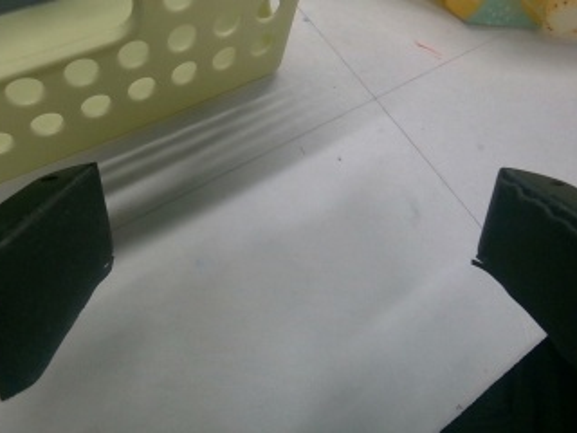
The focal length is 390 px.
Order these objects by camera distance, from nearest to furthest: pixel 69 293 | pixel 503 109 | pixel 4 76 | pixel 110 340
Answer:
pixel 69 293 < pixel 4 76 < pixel 110 340 < pixel 503 109

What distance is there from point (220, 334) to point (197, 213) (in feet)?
0.135

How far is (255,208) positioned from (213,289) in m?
0.032

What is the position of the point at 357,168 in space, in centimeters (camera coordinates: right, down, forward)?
(2.6, -1.8, 15.2)

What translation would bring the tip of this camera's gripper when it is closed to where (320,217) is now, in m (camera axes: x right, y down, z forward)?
(0.012, 0.005, 0.033)

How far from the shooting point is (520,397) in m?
0.126

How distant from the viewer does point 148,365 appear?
0.113m

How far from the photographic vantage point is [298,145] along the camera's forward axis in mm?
151

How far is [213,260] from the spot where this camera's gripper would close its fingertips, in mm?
37

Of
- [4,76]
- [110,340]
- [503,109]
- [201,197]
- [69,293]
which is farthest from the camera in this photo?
[503,109]

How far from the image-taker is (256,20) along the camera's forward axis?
0.129 m

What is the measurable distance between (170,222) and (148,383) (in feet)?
0.165

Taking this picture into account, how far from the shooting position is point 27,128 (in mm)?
112

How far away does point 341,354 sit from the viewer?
0.124 m

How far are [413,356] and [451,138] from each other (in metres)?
0.090

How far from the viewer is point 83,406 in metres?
0.106

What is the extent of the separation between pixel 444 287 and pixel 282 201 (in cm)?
6.4

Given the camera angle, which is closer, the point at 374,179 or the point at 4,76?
the point at 4,76

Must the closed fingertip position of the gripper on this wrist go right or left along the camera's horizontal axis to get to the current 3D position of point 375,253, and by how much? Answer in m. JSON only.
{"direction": "right", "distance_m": 0.031}

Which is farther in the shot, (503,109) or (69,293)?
(503,109)

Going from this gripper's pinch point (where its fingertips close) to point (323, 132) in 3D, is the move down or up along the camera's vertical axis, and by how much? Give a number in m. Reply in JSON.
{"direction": "up", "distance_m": 0.028}

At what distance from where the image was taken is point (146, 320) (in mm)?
118

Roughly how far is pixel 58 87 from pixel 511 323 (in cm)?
16.2

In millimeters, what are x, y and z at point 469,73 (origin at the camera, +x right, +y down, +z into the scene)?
(82, -65, 181)

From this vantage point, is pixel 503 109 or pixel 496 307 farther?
pixel 503 109

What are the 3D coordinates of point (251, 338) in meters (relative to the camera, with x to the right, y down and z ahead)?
(-0.012, 0.038, 0.121)

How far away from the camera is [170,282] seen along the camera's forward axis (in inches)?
4.85
